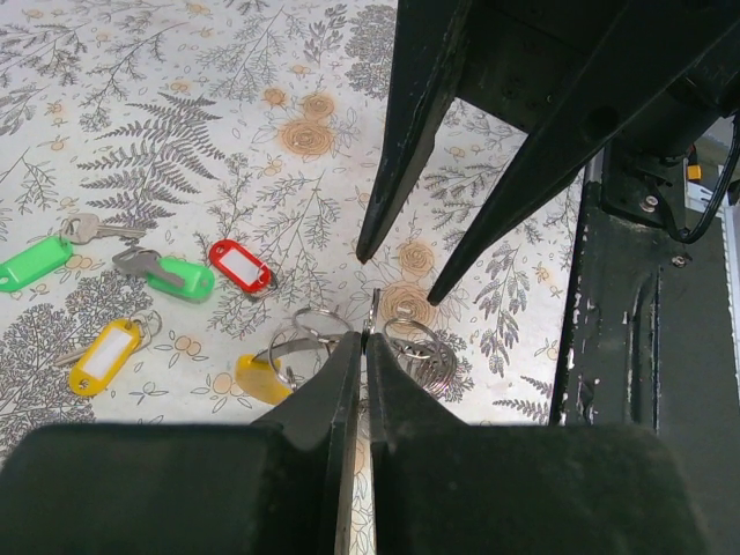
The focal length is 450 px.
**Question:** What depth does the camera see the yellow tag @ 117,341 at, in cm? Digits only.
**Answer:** 26

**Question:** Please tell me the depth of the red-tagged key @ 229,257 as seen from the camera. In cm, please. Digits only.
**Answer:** 30

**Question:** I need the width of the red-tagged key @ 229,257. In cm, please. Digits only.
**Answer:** 2

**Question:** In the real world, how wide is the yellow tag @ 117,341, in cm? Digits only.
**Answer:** 2

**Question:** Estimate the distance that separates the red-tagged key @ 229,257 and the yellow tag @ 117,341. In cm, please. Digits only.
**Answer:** 9

